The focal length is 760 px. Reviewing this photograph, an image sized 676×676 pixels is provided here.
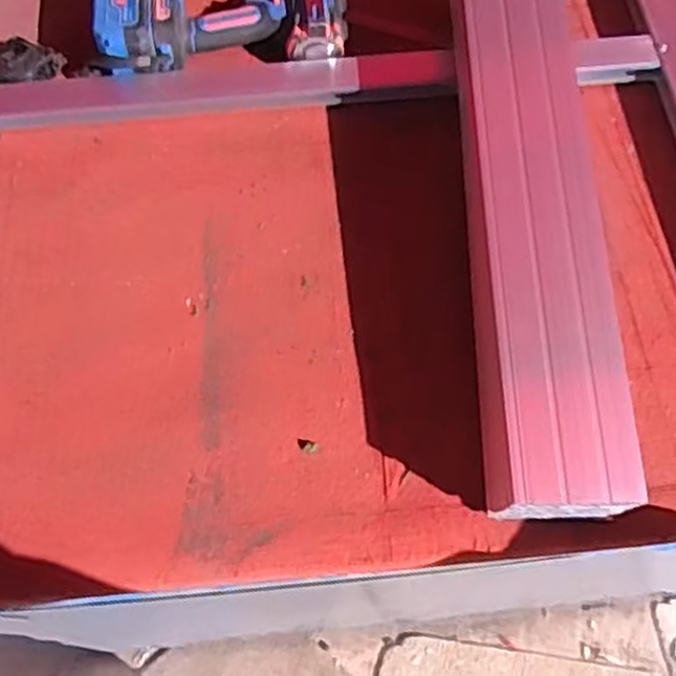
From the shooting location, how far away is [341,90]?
771mm

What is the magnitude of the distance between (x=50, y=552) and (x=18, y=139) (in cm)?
41.0

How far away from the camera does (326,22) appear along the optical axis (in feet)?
2.426

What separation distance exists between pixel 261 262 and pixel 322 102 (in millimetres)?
195

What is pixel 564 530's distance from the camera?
23.58 inches

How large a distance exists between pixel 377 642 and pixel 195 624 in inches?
11.64

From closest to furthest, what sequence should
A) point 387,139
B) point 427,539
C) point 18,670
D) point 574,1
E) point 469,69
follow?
1. point 427,539
2. point 469,69
3. point 387,139
4. point 574,1
5. point 18,670

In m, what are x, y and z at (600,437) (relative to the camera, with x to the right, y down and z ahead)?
(0.185, 0.070, 0.544)

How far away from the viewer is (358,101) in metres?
0.771

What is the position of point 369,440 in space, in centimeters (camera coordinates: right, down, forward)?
(2.6, 8.5, 63.1)

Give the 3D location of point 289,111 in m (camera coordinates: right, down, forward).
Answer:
(-0.050, -0.233, 0.773)

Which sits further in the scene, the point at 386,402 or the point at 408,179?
the point at 408,179

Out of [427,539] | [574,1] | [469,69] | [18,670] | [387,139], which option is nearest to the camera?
[427,539]

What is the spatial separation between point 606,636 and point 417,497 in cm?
81.2

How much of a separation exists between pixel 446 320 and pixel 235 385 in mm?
192

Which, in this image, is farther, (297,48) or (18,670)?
(18,670)

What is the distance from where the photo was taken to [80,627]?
112.2 cm

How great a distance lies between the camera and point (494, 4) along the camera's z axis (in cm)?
67.5

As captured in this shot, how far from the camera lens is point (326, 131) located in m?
0.763

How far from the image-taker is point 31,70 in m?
0.762

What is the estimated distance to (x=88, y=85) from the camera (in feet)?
2.568

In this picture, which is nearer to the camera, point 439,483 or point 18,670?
point 439,483

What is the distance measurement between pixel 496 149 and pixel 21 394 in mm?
458
